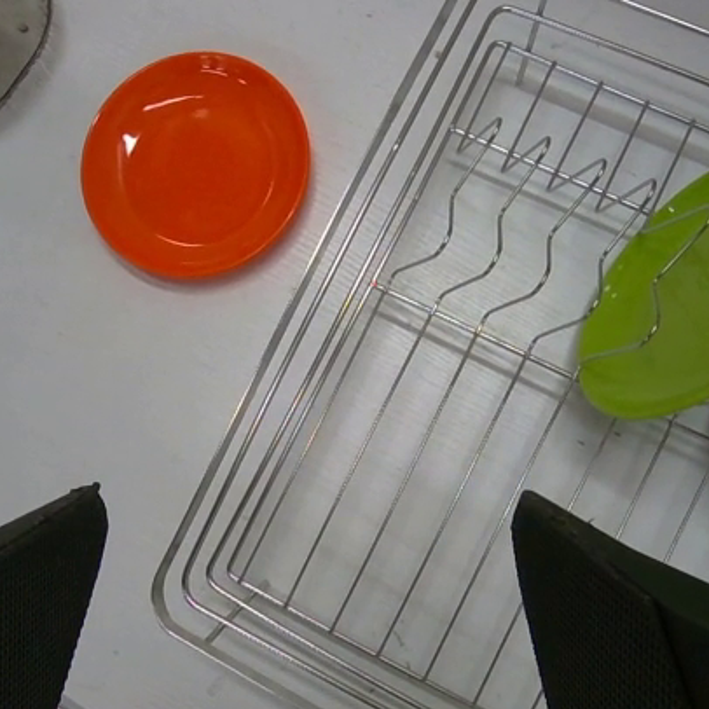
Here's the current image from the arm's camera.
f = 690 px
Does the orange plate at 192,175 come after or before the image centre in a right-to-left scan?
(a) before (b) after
(b)
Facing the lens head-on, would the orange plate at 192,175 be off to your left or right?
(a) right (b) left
(a)
